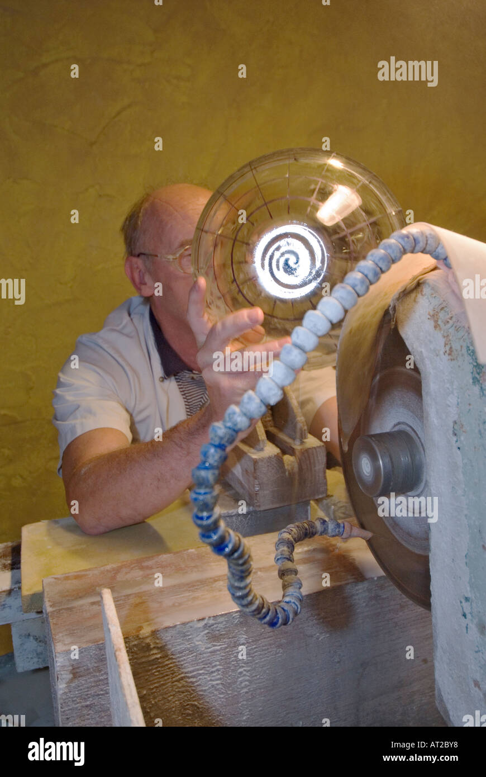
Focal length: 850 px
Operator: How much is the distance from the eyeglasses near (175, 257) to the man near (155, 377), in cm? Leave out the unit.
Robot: 21.1
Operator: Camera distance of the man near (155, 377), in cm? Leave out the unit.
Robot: 146.0
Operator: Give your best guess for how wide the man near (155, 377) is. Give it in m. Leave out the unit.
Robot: 0.437
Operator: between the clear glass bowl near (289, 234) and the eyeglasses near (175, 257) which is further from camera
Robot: eyeglasses
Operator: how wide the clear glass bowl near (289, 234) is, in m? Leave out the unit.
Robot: 0.223
